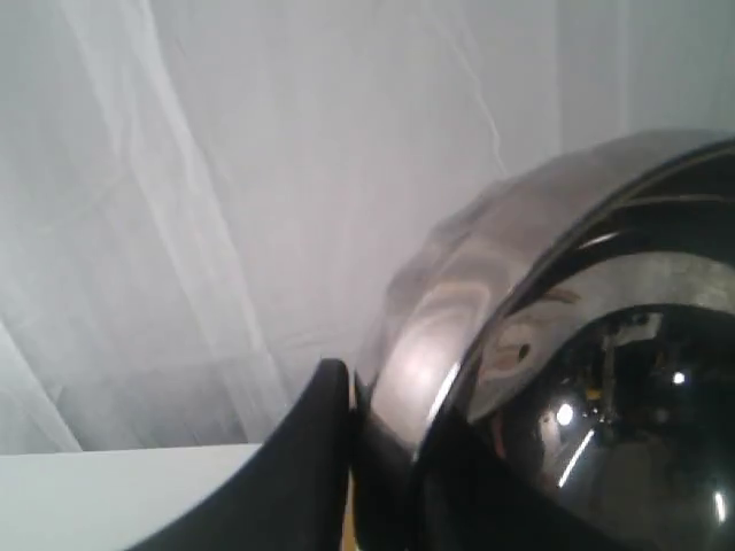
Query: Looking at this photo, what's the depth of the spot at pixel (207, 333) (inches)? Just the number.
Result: 21.3
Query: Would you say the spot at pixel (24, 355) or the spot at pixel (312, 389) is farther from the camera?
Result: spot at pixel (24, 355)
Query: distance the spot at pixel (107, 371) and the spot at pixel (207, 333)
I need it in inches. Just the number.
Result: 5.0
